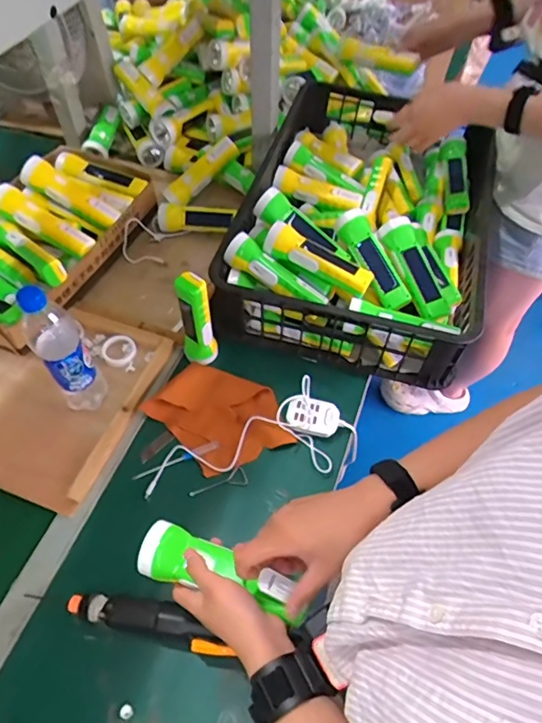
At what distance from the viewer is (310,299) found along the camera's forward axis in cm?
74.8

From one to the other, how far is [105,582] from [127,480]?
0.137 meters

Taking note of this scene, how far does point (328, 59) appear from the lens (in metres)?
1.293

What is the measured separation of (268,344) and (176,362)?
15.6cm

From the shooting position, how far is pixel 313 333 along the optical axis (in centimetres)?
78.7

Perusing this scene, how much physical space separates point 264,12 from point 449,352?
59.9cm

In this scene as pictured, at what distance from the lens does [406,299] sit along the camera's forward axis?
2.540 feet

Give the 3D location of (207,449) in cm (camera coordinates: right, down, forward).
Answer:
(-9.2, 12.8, 72.4)

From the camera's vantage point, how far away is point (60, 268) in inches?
30.07

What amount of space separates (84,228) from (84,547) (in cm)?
55.5

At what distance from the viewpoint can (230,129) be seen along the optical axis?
1050 mm

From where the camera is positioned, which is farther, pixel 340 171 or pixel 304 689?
pixel 340 171

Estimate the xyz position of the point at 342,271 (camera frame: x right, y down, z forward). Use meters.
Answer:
(0.107, -0.133, 0.742)

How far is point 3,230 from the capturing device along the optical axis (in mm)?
821

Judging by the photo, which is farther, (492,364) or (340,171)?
(492,364)

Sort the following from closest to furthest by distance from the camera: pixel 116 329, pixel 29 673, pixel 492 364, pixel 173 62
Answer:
pixel 29 673 < pixel 116 329 < pixel 173 62 < pixel 492 364

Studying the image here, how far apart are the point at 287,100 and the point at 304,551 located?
0.998 meters

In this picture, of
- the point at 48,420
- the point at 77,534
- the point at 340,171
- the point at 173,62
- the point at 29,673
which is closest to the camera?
the point at 29,673

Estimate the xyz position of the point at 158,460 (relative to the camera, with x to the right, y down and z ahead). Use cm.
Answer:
(-16.2, 14.2, 71.8)

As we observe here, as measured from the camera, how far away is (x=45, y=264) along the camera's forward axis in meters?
0.757

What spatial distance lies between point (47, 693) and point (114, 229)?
69.3 cm

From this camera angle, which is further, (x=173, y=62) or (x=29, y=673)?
(x=173, y=62)

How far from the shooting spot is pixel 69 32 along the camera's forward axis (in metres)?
0.984
